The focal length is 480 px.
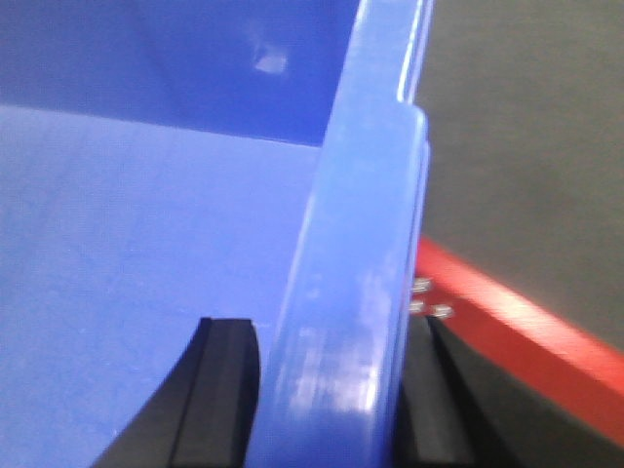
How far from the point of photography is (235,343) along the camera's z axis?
0.318ft

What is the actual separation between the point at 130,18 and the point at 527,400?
24.9 centimetres

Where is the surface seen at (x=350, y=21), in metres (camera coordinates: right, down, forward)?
(0.016, -0.089, 0.220)

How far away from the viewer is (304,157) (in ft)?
1.026

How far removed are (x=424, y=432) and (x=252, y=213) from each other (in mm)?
222

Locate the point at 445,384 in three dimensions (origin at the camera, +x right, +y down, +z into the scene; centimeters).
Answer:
(2.3, 3.0, 8.7)

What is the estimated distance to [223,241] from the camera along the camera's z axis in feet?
0.912

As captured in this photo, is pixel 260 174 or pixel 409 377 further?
pixel 260 174

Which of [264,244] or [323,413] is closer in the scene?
[323,413]

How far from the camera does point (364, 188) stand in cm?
10.6

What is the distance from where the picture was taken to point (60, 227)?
294mm

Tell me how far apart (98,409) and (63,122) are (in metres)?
0.187

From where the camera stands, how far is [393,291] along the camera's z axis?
95 millimetres

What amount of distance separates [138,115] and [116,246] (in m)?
0.082

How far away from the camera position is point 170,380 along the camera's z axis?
87mm

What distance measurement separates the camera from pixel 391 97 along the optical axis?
0.113 meters

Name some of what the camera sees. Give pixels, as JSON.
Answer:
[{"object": "conveyor", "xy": [526, 147]}]

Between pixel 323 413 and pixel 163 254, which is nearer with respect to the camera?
pixel 323 413
